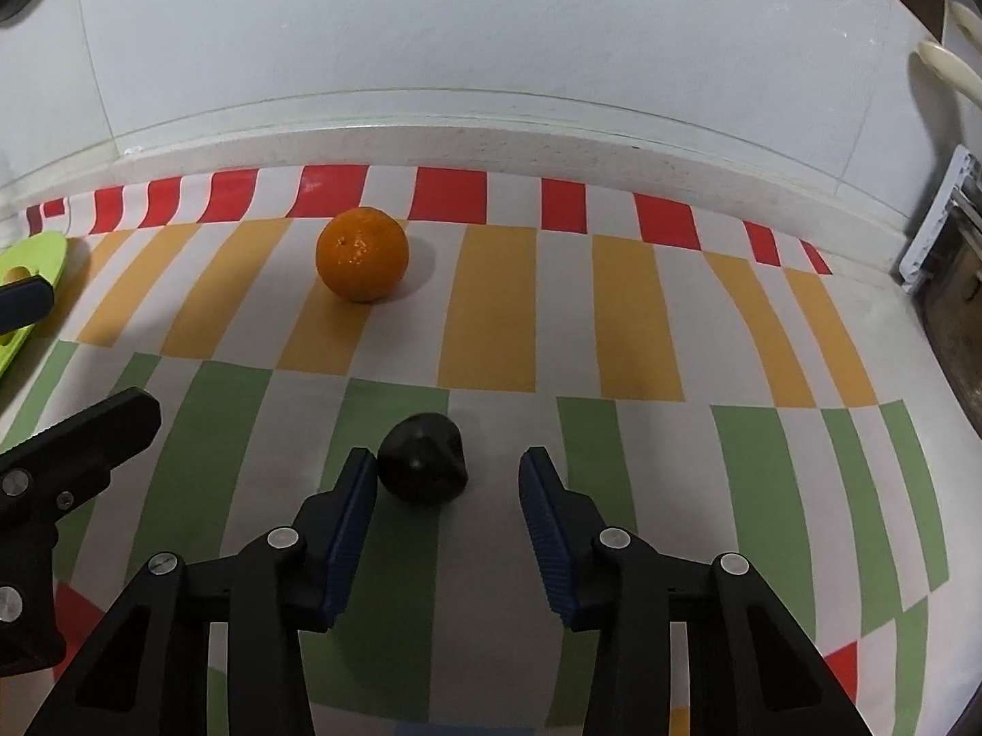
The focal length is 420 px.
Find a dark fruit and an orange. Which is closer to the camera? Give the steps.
Dark fruit: at (423, 457), depth ~ 11.3 cm
Orange: at (362, 254), depth ~ 16.4 cm
Compare the depths: 11.3 < 16.4
Answer: dark fruit
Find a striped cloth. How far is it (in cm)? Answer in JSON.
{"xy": [633, 314], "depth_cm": 18.1}
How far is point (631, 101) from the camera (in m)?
0.207
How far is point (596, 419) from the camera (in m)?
0.146
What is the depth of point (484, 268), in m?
0.199
